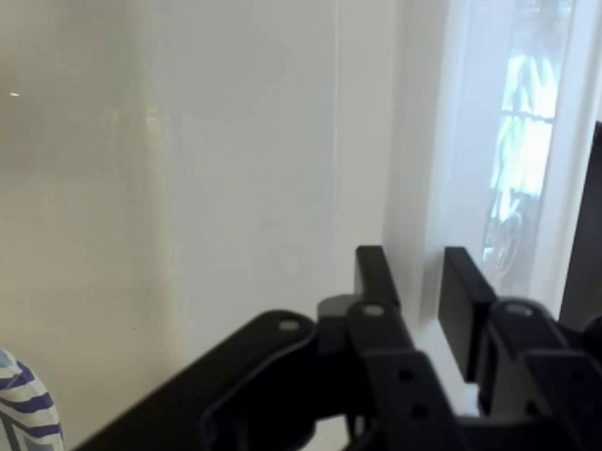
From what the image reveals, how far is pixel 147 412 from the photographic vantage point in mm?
94

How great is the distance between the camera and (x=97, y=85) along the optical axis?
237 millimetres

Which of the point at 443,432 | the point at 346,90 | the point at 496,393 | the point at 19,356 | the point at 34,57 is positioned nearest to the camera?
the point at 443,432

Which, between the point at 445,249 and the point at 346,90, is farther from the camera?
the point at 346,90

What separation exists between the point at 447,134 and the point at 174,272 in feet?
0.579

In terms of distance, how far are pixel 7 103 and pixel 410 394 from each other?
0.627 ft

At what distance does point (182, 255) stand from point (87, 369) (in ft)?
0.226

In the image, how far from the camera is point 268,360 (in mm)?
108

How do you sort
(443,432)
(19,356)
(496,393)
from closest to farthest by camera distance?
1. (443,432)
2. (496,393)
3. (19,356)

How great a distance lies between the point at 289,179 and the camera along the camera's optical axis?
312 mm

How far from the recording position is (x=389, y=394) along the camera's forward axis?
92mm

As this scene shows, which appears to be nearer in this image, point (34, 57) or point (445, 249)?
point (445, 249)

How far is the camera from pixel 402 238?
16.3 cm

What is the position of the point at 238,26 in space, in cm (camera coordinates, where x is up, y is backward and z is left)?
(9.1, -26.8, 2.9)

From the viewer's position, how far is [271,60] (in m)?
0.283

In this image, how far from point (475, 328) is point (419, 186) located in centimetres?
4.1

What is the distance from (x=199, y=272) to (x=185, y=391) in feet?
0.672

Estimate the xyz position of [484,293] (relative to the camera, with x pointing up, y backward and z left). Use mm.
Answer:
(-16, -138, -43)

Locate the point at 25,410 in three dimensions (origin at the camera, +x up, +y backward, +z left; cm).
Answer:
(-6.9, -22.0, 10.3)

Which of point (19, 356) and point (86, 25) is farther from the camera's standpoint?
point (19, 356)

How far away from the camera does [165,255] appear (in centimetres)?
28.5

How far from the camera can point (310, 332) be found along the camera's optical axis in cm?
11.9

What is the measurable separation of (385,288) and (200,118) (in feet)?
0.530
